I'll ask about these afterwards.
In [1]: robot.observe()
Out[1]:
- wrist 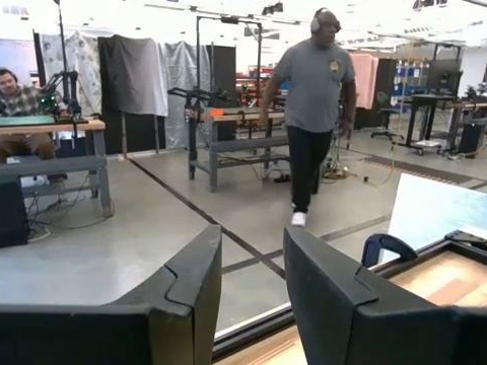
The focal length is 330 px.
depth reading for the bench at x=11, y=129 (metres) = 2.1
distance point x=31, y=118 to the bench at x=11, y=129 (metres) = 0.4
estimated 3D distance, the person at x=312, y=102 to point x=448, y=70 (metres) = 3.9
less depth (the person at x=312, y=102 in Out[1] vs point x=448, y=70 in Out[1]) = person at x=312, y=102 in Out[1]
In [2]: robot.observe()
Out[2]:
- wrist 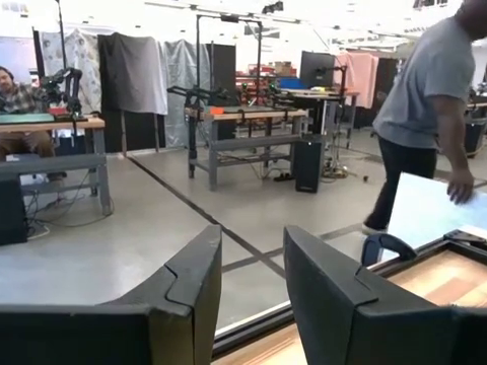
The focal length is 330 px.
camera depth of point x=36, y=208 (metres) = 3.1
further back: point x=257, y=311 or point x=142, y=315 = point x=257, y=311
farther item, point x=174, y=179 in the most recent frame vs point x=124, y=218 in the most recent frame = point x=174, y=179 in the most recent frame
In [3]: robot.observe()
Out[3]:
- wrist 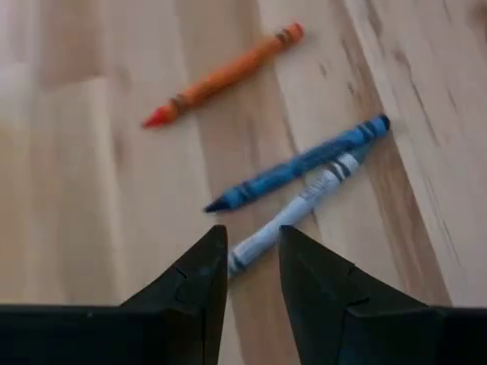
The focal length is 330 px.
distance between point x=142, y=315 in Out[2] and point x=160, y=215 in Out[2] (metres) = 3.1
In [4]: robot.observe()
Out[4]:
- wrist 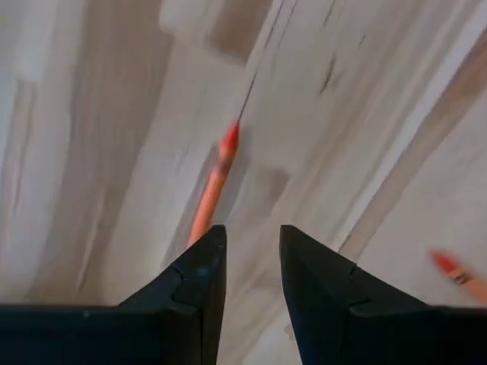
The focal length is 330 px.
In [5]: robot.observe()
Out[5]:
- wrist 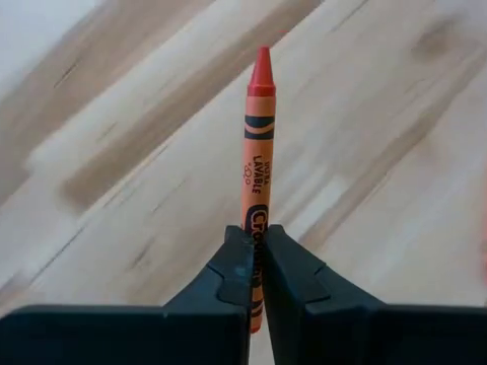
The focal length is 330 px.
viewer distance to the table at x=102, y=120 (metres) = 0.2
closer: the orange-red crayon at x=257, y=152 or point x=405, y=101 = orange-red crayon at x=257, y=152
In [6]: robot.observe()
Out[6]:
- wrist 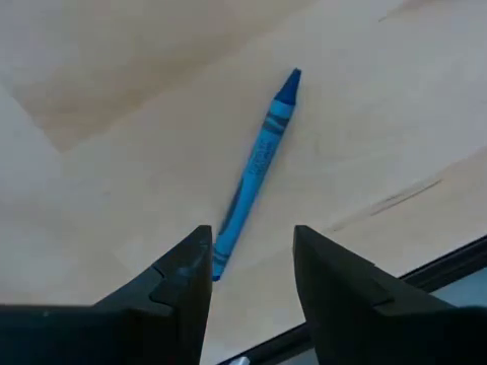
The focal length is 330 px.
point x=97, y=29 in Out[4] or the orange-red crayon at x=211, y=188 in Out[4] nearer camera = point x=97, y=29 in Out[4]
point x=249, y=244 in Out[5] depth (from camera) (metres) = 0.1
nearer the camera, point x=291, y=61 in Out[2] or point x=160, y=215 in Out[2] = point x=160, y=215 in Out[2]
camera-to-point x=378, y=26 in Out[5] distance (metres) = 0.2
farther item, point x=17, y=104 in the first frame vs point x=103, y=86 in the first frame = point x=103, y=86 in the first frame
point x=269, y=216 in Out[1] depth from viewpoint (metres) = 3.1
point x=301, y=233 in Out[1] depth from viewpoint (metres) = 0.1
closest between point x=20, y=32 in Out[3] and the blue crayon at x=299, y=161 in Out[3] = blue crayon at x=299, y=161 in Out[3]
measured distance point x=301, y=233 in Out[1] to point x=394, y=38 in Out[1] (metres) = 6.1
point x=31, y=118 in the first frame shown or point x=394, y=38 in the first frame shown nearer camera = point x=31, y=118 in the first frame shown
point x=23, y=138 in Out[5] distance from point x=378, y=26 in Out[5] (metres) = 0.2
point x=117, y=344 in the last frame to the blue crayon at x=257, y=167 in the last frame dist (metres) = 0.1
